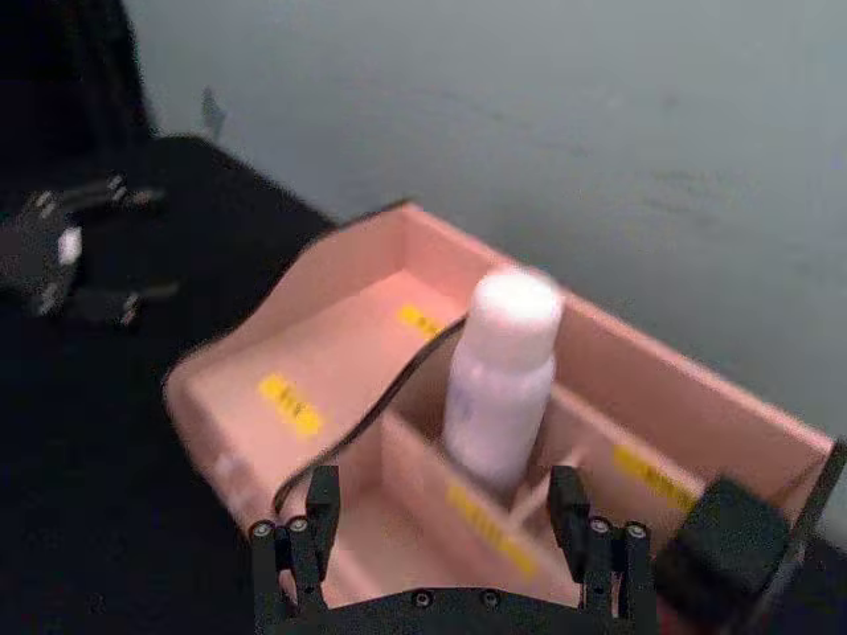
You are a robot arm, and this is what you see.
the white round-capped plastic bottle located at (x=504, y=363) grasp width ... 4.1 cm.
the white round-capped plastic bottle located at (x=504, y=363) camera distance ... 20.0 cm.
